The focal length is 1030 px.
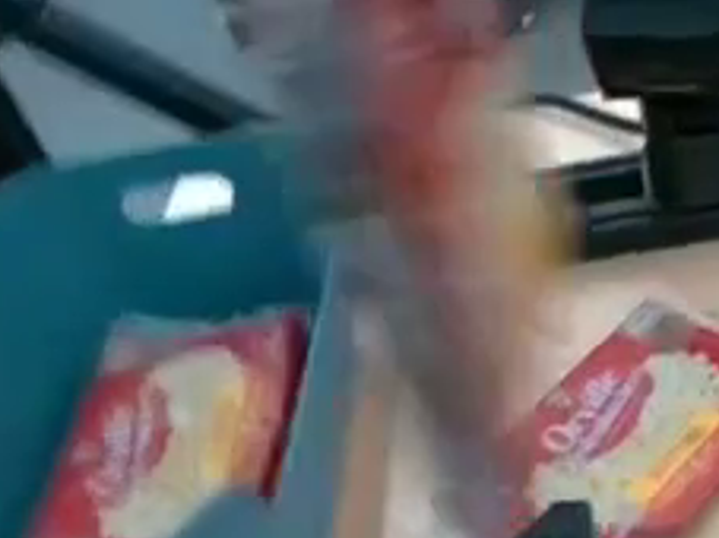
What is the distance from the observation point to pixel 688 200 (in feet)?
1.793

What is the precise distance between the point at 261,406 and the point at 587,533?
383 millimetres

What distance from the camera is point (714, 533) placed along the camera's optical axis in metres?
0.406

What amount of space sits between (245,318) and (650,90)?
237 mm

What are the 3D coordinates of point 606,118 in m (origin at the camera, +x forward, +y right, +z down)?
(0.669, 0.163, -0.100)

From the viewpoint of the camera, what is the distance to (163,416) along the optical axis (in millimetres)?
480

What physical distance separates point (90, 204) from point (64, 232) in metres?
0.019

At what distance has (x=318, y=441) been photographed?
469mm

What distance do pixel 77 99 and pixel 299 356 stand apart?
0.181m

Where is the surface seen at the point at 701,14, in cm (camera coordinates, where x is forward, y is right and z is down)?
(47.1, 16.0, -12.0)

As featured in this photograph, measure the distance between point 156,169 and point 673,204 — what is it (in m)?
0.271

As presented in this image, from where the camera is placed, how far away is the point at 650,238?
56.0 cm

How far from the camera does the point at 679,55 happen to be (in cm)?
48.5

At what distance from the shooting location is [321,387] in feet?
1.586

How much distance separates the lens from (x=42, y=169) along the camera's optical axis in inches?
22.39

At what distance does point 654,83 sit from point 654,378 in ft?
0.487

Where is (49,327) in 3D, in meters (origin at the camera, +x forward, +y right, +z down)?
(0.571, -0.154, 0.032)

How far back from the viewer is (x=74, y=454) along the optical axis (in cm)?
48.3
